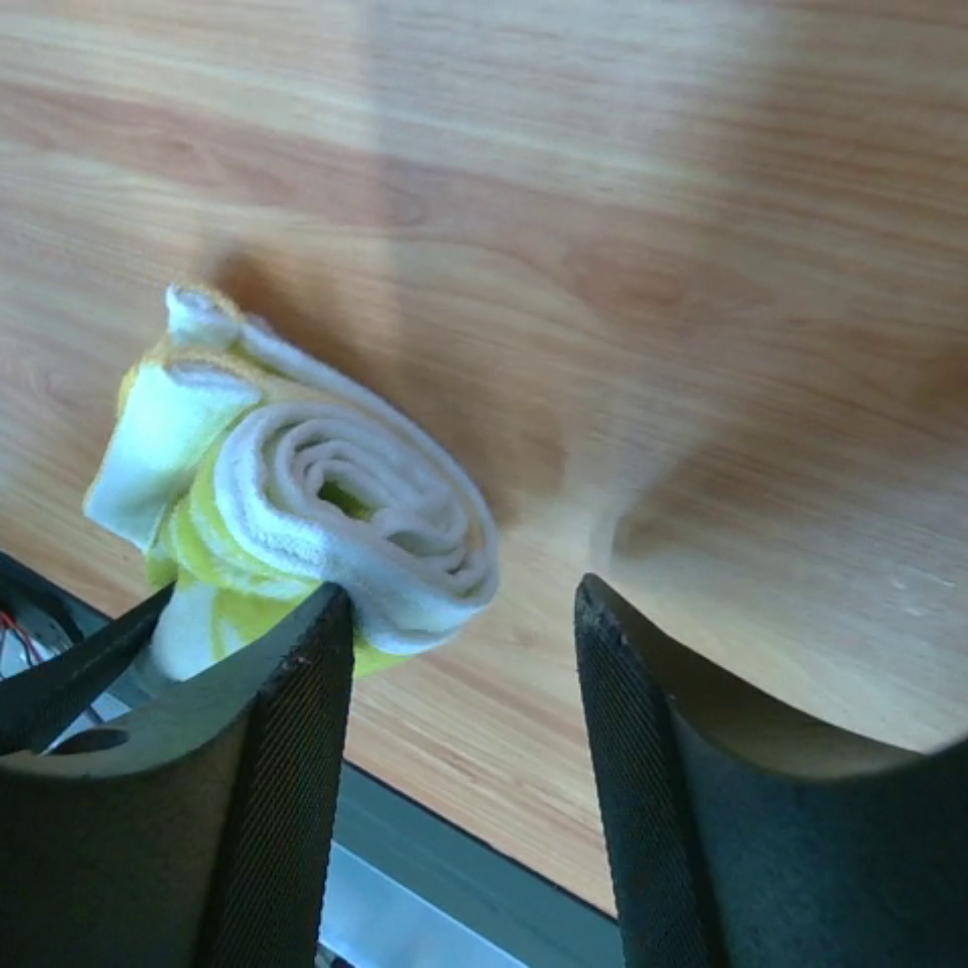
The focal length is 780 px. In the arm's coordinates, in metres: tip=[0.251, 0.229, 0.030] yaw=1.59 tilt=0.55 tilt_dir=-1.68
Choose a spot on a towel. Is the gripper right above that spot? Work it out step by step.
Towel: pixel (263, 478)
Where the gripper would land: (469, 587)
Gap right in the image: about -0.033 m
Gap up in the image: about 0.025 m
Image right, in the arm's axes = (cos(yaw), sin(yaw)) = (cos(1.59), sin(1.59)) = (-0.019, 1.000)
Image up, in the arm's axes = (-sin(yaw), cos(yaw)) = (-1.000, -0.019)
Move = gap right * image right + gap up * image up = -0.033 * (-0.019, 1.000) + 0.025 * (-1.000, -0.019) = (-0.024, -0.033) m
New position = tip + move = (0.251, 0.229) + (-0.024, -0.033) = (0.227, 0.196) m
Length of the move = sqrt((-0.024)^2 + (-0.033)^2) = 0.041 m
Lined up (within 0.02 m)? 0.041 >= 0.02, so no
